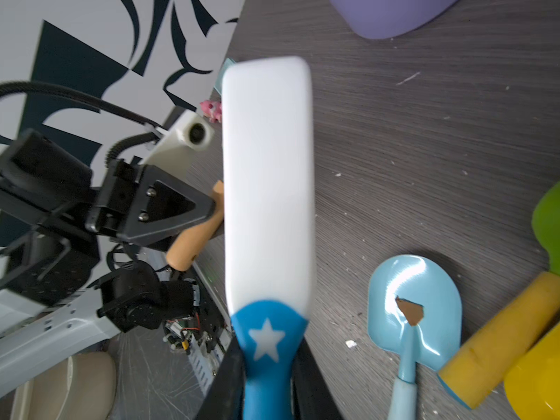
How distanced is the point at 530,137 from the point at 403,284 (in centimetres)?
14.3

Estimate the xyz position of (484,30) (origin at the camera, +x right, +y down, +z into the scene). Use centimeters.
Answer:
(18.2, -14.8, 21.8)

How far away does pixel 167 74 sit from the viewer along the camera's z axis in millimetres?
515

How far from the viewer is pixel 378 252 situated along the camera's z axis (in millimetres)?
245

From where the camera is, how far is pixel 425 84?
0.796 ft

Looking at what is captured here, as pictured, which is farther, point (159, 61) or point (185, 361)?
point (159, 61)

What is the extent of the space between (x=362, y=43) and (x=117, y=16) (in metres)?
0.455

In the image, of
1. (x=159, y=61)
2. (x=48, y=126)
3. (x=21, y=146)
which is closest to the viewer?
(x=21, y=146)

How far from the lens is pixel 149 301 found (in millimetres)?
352

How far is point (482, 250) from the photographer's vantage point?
0.638ft

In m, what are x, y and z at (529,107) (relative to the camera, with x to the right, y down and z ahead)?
(0.193, -0.074, 0.190)

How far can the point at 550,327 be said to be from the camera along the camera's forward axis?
159mm

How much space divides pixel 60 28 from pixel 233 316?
58.5 centimetres

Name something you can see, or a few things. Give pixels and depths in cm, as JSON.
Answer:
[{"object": "blue trowel", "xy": [431, 283], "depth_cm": 20.2}, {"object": "brush", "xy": [267, 182], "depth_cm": 7.8}]

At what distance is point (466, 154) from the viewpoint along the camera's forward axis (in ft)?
0.691

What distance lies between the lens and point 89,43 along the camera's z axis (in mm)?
424

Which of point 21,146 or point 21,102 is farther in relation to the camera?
point 21,102

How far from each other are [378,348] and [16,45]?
2.189 feet
